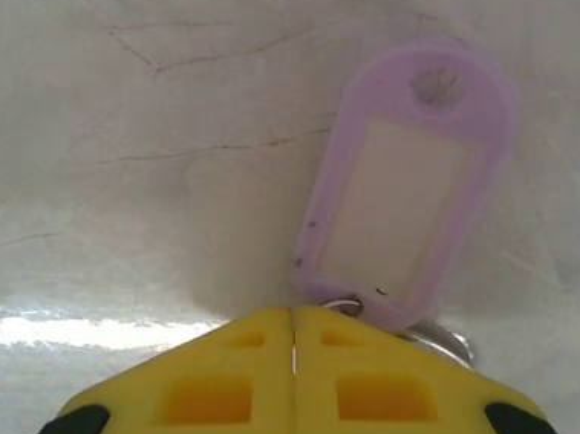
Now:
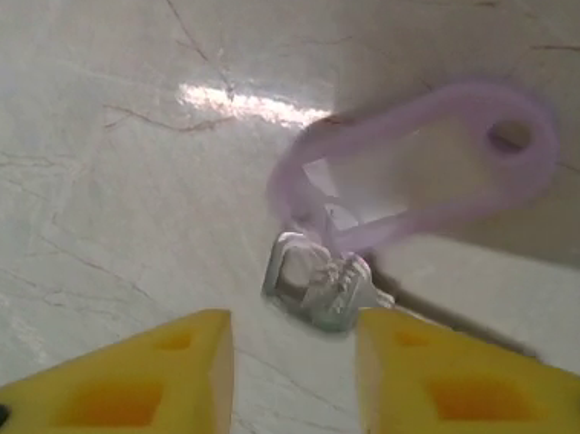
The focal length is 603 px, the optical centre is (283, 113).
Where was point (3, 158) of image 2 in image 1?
out of view
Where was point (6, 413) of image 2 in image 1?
on the gripper
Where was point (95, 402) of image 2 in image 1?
on the gripper
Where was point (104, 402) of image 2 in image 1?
on the gripper
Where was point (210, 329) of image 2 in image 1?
on the gripper
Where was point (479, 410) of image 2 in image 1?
on the gripper
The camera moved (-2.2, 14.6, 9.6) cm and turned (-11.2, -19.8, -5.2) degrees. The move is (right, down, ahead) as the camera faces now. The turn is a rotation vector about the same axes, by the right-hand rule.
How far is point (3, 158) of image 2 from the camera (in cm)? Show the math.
Match in image 1: out of view, so can't triangulate
Depth ≈ 14.2 cm
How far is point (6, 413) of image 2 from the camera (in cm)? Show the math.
Match in image 1: it moves with the camera, so can't triangulate
Depth ≈ 6.3 cm
